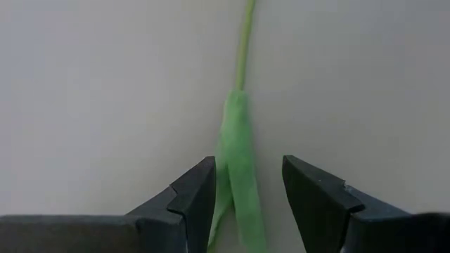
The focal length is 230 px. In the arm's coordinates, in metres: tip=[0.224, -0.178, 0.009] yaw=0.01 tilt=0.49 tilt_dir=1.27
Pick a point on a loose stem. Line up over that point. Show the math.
Loose stem: pixel (236, 175)
Spot straight below the gripper: (244, 167)
Error right in the picture ≈ -0.004 m
Error up in the picture ≈ -0.004 m
Picture right, in the arm's axes = (cos(yaw), sin(yaw)) = (cos(0.01), sin(0.01)) = (1.000, 0.010)
Picture up, in the arm's axes = (-sin(yaw), cos(yaw)) = (-0.010, 1.000)
Move = error right * picture right + error up * picture up = -0.004 * (1.000, 0.010) + (-0.004) * (-0.010, 1.000) = (-0.004, -0.004) m
Target = tip + move = (0.224, -0.178) + (-0.004, -0.004) = (0.220, -0.182) m
Distance to move = sqrt((-0.004)^2 + (-0.004)^2) = 0.006 m
Lined up before moving (within 0.02 m)? 0.006 < 0.02, so yes
